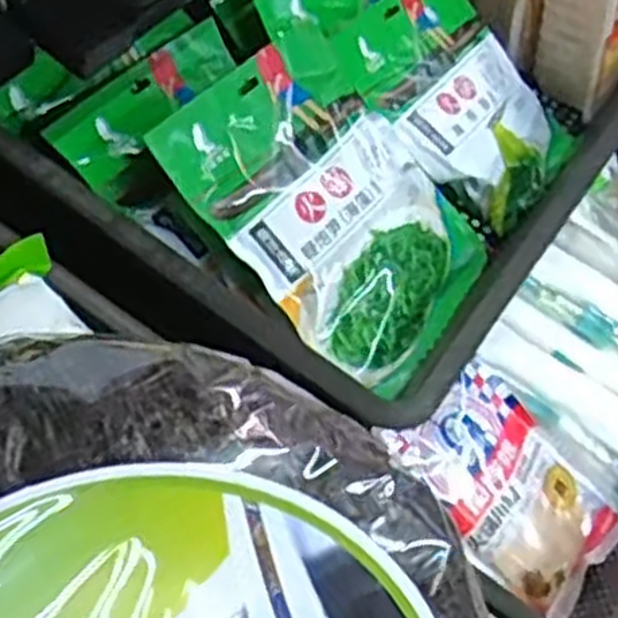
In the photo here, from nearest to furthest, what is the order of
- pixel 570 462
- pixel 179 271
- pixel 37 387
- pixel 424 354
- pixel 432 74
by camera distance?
pixel 37 387 < pixel 179 271 < pixel 424 354 < pixel 432 74 < pixel 570 462

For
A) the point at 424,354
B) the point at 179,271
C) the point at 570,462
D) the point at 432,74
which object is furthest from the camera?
the point at 570,462

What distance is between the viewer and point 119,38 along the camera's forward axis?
20.77 inches

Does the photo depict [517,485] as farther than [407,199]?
Yes

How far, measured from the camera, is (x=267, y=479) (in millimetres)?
190

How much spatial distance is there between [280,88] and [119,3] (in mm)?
152

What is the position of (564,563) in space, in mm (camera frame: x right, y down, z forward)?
(231, 229, 837)

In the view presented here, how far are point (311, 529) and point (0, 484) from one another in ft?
0.201

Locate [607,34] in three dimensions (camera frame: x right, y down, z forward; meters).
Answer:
(0.260, -0.239, 0.808)

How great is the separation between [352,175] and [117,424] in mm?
473

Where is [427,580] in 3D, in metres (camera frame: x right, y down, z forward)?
(0.025, 0.058, 0.199)

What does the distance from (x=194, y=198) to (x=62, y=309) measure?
10.9 cm

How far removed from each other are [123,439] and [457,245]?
0.538 metres

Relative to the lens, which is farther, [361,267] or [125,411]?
[361,267]

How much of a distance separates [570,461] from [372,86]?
0.398m

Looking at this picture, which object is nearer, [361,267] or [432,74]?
[361,267]

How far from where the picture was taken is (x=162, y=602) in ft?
0.601

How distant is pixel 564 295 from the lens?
3.132 ft

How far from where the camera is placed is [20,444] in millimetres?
180

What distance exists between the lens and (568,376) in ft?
2.996

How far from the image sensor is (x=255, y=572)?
0.617 ft

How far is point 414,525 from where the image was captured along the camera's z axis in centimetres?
19.9

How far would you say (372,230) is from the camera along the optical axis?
637mm
